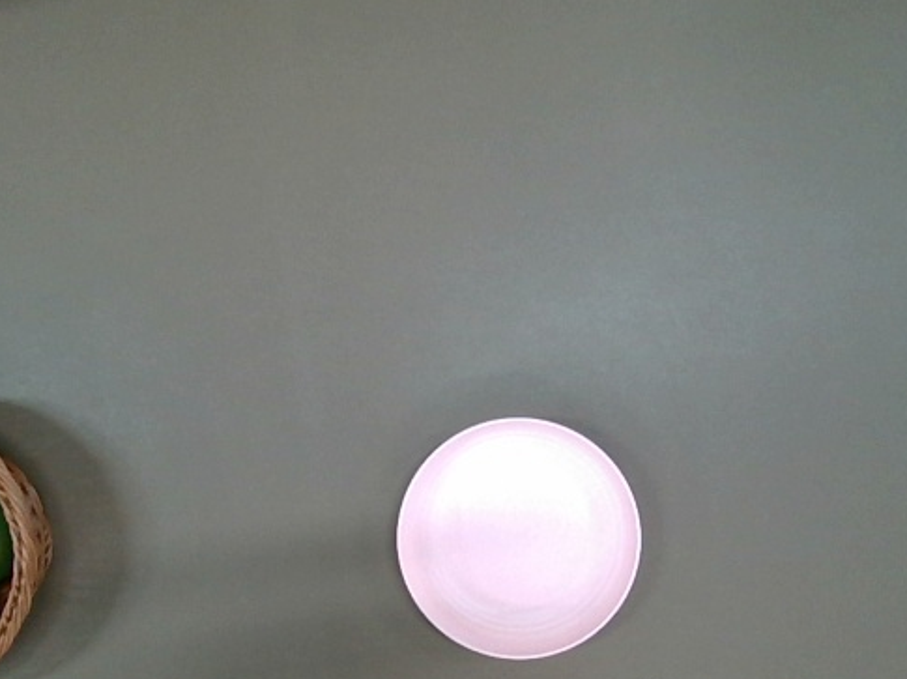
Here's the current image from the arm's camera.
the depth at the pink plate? 606 mm
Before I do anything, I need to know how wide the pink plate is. 197 mm
